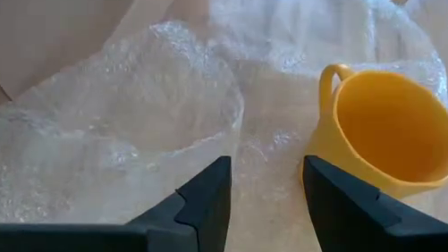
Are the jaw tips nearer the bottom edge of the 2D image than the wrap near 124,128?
Yes.

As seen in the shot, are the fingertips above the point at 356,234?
Yes.

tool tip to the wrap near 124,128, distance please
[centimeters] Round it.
Approximately 19 centimetres.

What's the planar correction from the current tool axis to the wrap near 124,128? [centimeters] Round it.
11 centimetres left; 4 centimetres down.

